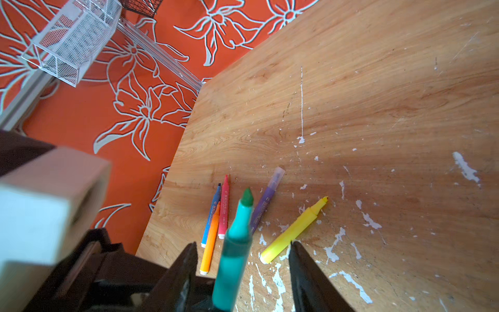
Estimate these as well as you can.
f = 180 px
A robot reported the yellow pen seen at <305, 219> as the less distant object compared with the green pen seen at <236, 248>. Was that report accurate? -> No.
If you slide a card upward over the picture from the bottom, which of the purple pen seen at <279, 171> or the green pen seen at <236, 248> disappears later? -> The purple pen.
Suppose the picture is mirrored left-to-right. Is the yellow pen seen at <305, 219> then to the left or right of the blue pen seen at <217, 193>? -> Left.
A box must be placed so both the yellow pen seen at <305, 219> and the blue pen seen at <217, 193> are to its left in the image. Which one should it sit just beside, the blue pen seen at <217, 193> or the yellow pen seen at <305, 219>? -> The yellow pen.
